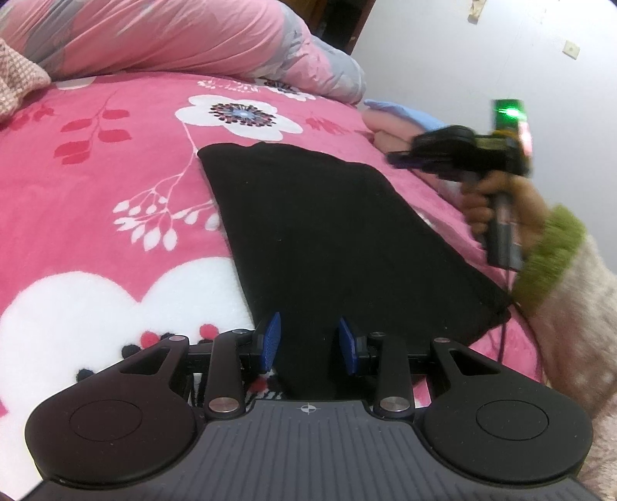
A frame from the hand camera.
Q1. Tell which is farther away: the surface at column 336, row 174 or the surface at column 300, row 68. Tell me briefly.
A1. It would be the surface at column 300, row 68.

Q2. Tell which is farther away: the surface at column 370, row 353 or the surface at column 522, row 268. Tell me briefly.
A2. It would be the surface at column 522, row 268.

Q3. Tell which is farther away: the surface at column 488, row 130 or the surface at column 262, row 129. Tell me briefly.
A3. It would be the surface at column 488, row 130.

Q4. What's the depth to the surface at column 310, row 88 in cm? Tell me briefly.
A4. Roughly 88.8cm.

Q5. Could you work out the distance between the surface at column 262, row 129 and the surface at column 336, row 174 in cm? Tell me briefly.
A5. They're about 20.3cm apart.

